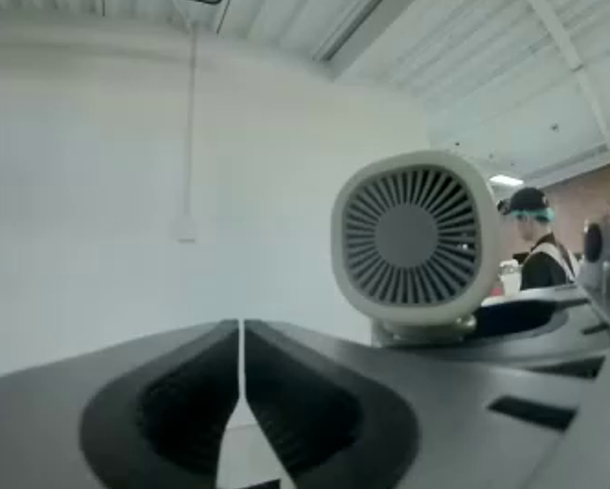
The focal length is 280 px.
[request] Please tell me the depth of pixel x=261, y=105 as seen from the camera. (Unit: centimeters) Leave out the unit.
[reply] 150.7
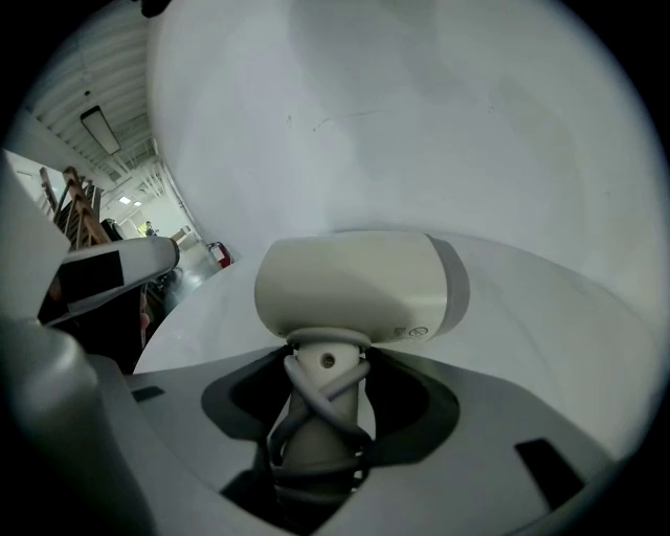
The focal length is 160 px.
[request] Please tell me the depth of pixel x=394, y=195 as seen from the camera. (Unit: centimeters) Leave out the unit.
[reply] 22.8
